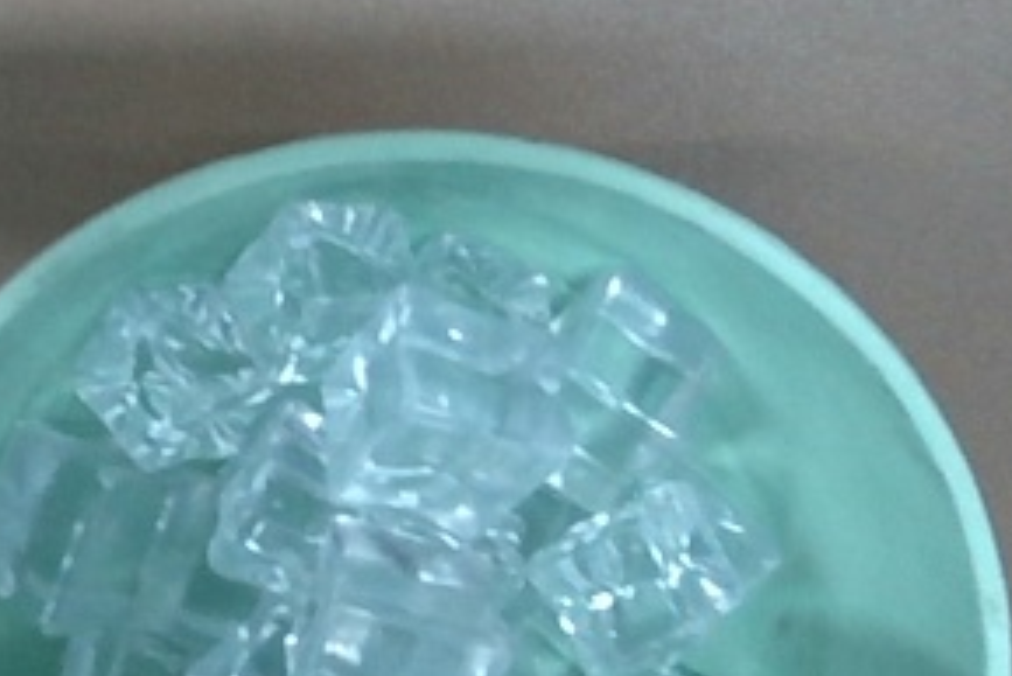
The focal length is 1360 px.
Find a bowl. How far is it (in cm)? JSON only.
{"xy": [863, 653], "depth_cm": 17.6}
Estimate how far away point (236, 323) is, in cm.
17.4
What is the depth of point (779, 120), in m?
0.193
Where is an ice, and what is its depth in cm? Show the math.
Pixel: (320, 267)
Edges: (248, 350), (377, 207)
Apparent span = √((377 - 248)² + (350 - 207)²) = 193 px
True span ≈ 2.5 cm
Depth = focal length · true span / apparent span = 1360 · 2.5 / 193 = 17.6 cm
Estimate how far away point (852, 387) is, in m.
0.159
